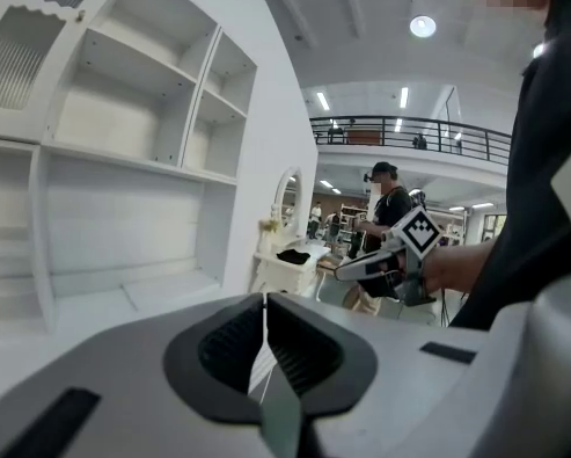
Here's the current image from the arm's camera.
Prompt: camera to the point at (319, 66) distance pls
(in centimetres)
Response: ~373.3 cm

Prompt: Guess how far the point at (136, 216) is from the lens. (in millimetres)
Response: ~563 mm

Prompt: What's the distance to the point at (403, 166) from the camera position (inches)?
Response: ~140.8 in

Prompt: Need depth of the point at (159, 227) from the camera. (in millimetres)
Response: ~669 mm

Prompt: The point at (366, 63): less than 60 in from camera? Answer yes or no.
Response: no

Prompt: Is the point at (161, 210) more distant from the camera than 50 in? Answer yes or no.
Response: no

